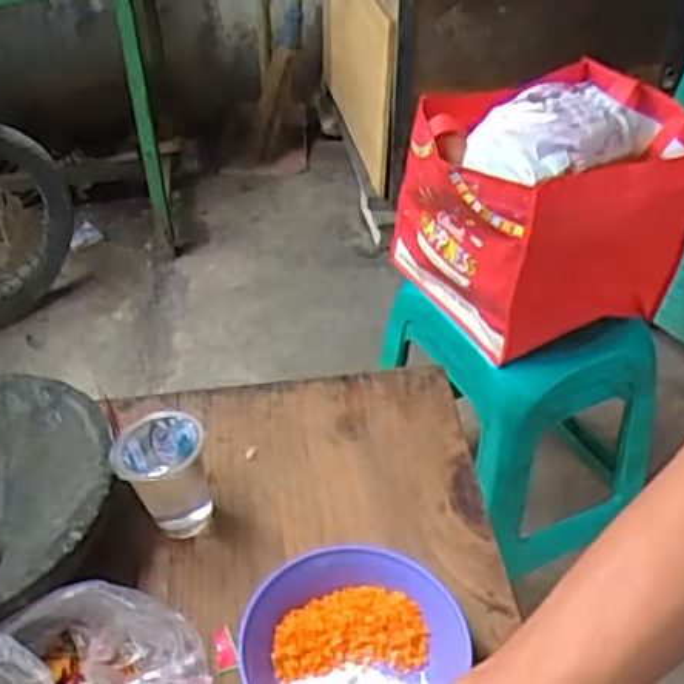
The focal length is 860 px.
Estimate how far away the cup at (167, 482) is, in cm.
68.4
